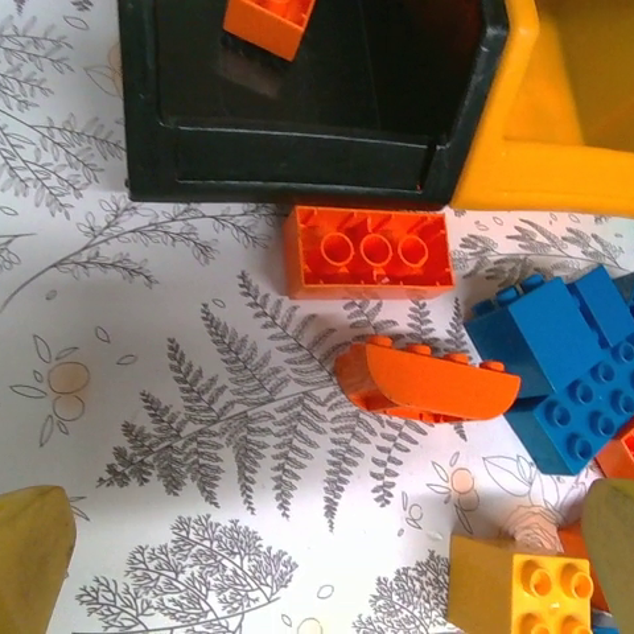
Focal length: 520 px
the yellow brick at pixel (x=511, y=588) side relative to gripper (left/right) ... right
the black bin at pixel (x=303, y=151) offset from fingertips ... 0.7 centimetres to the left, 4.6 centimetres up and 11.3 centimetres forward
end effector tip to the blue brick at pixel (x=564, y=428) distance ... 15.1 centimetres
